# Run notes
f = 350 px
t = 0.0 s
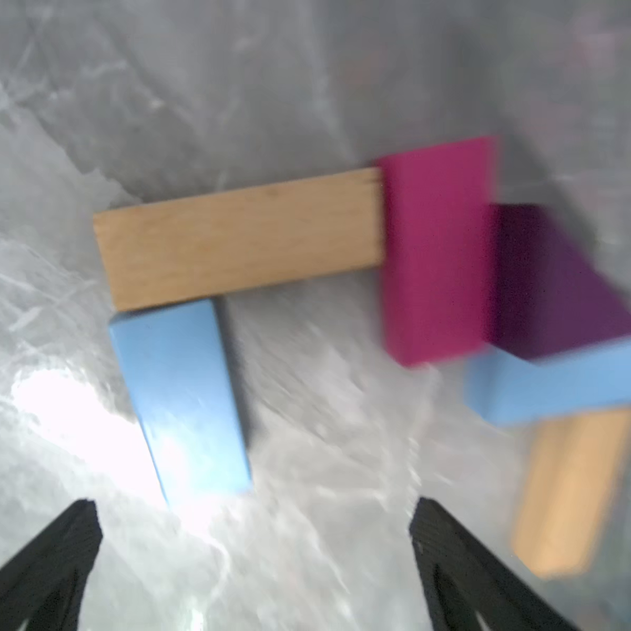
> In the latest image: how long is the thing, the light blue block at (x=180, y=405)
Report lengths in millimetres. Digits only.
62
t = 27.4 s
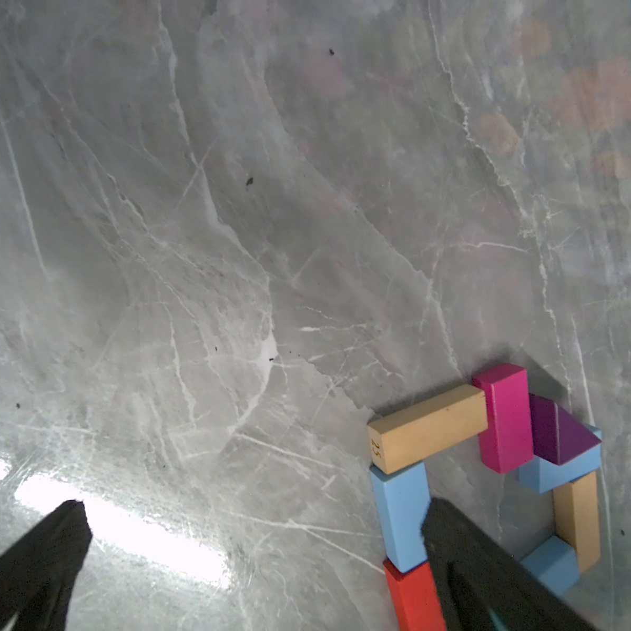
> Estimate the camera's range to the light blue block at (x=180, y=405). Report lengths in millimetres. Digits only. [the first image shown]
106
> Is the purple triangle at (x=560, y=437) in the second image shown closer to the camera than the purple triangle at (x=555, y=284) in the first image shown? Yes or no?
No.
